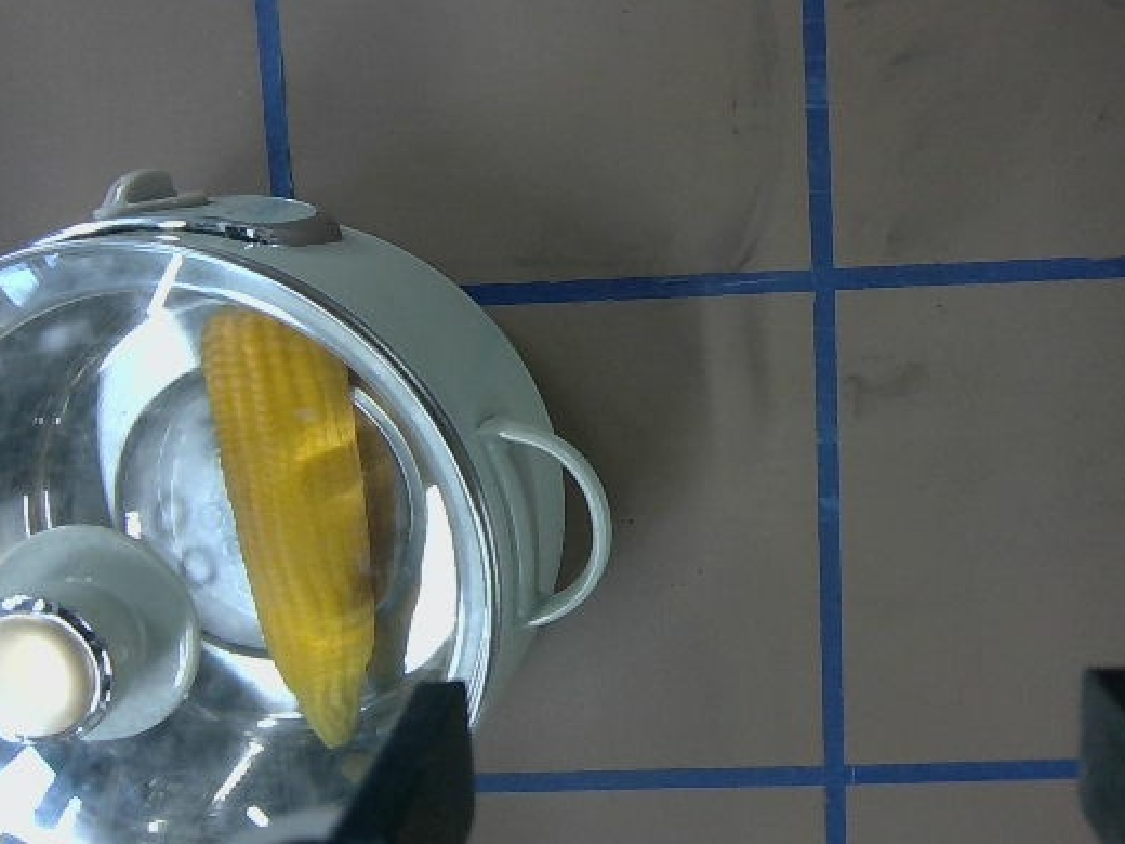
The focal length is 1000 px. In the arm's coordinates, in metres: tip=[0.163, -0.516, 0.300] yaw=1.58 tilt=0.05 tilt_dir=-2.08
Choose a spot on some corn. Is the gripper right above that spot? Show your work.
Corn: at (288, 522)
Spot straight below the gripper: (750, 407)
Gap right in the picture ≈ -0.174 m
Gap up in the picture ≈ -0.028 m
Picture right, in the arm's axes = (cos(yaw), sin(yaw)) = (cos(1.58), sin(1.58)) = (-0.009, 1.000)
Picture up, in the arm's axes = (-sin(yaw), cos(yaw)) = (-1.000, -0.009)
Move = gap right × picture right + gap up × picture up = -0.174 × (-0.009, 1.000) + (-0.028) × (-1.000, -0.009) = (0.030, -0.174) m
Goal = tip + move = (0.163, -0.516) + (0.030, -0.174) = (0.193, -0.690) m
Distance to move = √(0.030² + (-0.174)²) = 0.177 m
Lined up (within 0.02 m)? 0.177 ≥ 0.02, so no
